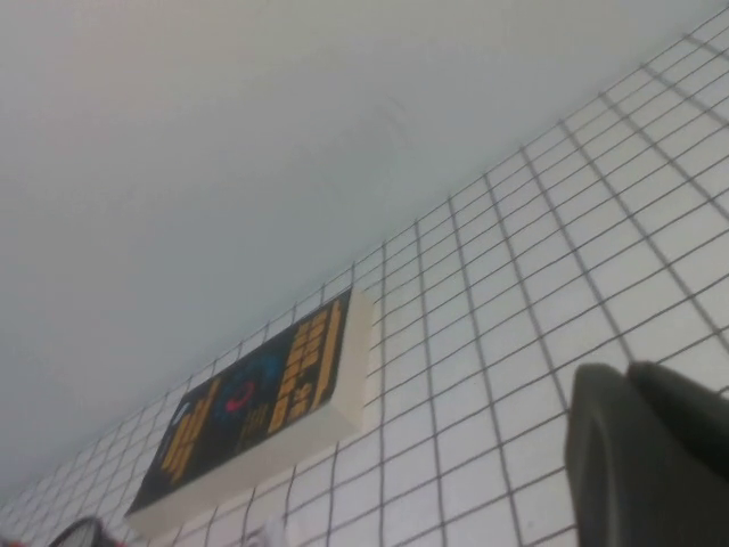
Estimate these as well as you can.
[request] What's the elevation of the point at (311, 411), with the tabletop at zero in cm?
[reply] approximately 3.1 centimeters
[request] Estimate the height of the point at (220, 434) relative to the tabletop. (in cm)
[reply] approximately 2.8 centimeters
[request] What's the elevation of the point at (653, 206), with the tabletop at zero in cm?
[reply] approximately 0.0 centimeters
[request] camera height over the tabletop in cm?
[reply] approximately 28.7 centimeters
